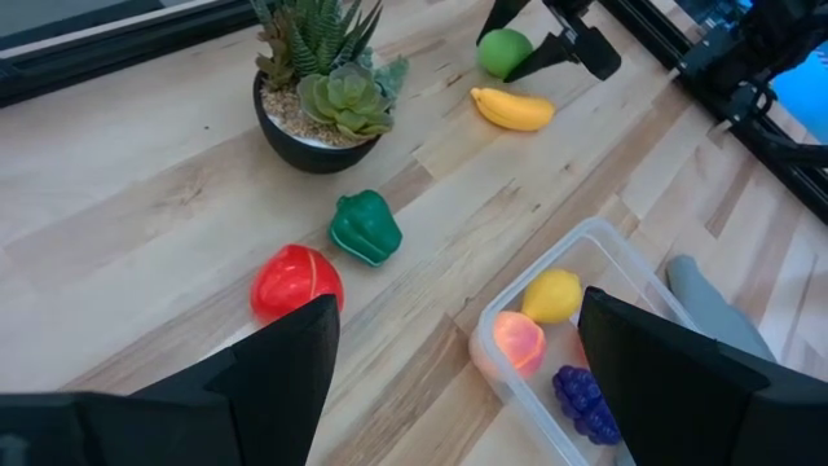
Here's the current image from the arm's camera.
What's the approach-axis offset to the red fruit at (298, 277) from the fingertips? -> 14.3cm
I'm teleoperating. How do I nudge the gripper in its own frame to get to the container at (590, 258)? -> 16.4cm right; 10.9cm down; 29.6cm forward
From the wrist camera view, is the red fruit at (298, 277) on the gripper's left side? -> yes
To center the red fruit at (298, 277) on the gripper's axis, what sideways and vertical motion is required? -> 8.6cm left; 5.8cm down
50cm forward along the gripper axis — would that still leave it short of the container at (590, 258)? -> no
